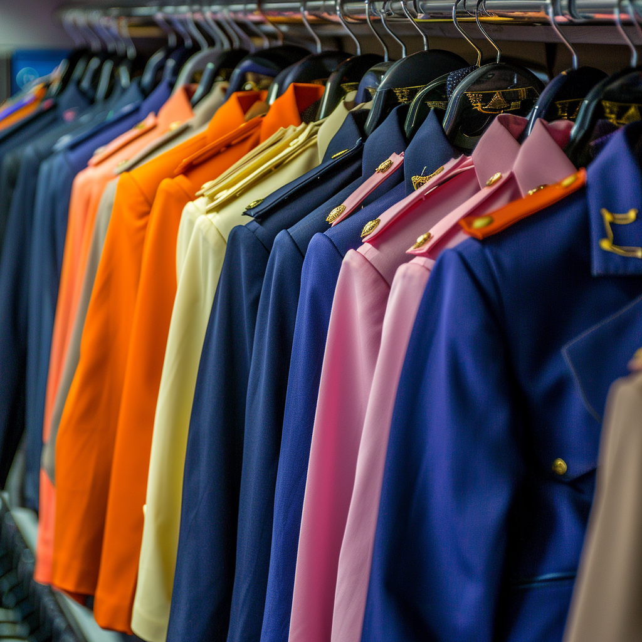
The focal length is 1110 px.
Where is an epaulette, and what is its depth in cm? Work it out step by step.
Location: (522, 207)
Opposite edges: (466, 233), (585, 178)
Size in the image = sqrt((585 - 466)^2 + (233 - 178)^2) = 131 px
Actual size ≈ 13.5 cm
Depth = focal length * actual size / size in the image = 1110 * 13.5 / 131 = 114.4 cm
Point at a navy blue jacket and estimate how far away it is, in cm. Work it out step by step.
Location: (53, 261)
Opposite edges: (27, 505), (136, 90)
Size in the image = sqrt((136 - 27)^2 + (505 - 90)^2) = 429 px
Actual size ≈ 75.7 cm
Depth = focal length * actual size / size in the image = 1110 * 75.7 / 429 = 195.9 cm
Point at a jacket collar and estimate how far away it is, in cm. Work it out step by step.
Location: (426, 152)
Opposite edges: (406, 194), (440, 123)
Size in the image = sqrt((440 - 406)^2 + (194 - 123)^2) = 79 px
Actual size ≈ 9.4 cm
Depth = focal length * actual size / size in the image = 1110 * 9.4 / 79 = 132.1 cm
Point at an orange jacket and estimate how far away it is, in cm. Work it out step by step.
Location: (113, 346)
Opposite edges: (52, 577), (237, 96)
Size in the image = sqrt((237 - 52)^2 + (577 - 96)^2) = 515 px
Actual size ≈ 79.6 cm
Depth = focal length * actual size / size in the image = 1110 * 79.6 / 515 = 171.6 cm
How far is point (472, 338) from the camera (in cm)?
112.7
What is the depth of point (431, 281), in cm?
115.8
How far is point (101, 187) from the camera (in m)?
1.790
